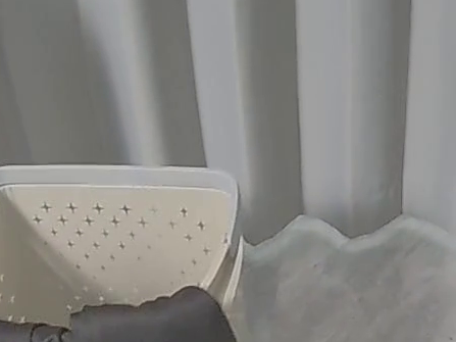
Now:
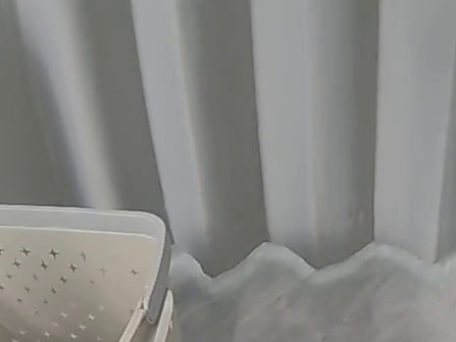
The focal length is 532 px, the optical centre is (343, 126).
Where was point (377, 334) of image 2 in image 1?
[408, 295]
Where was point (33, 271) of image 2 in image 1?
[103, 227]
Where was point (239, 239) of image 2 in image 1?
[278, 210]
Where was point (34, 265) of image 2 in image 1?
[105, 222]
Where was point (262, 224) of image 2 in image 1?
[299, 197]
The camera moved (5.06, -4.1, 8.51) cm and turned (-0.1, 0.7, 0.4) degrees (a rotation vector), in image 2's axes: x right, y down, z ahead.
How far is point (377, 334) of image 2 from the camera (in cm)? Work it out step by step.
In image 1: (408, 295)
Lens distortion: too large to triangulate
Depth by eye ~ 83.8 cm
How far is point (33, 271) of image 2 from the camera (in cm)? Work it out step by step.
In image 1: (103, 227)
Lens distortion: too large to triangulate
Depth by eye ~ 58.7 cm
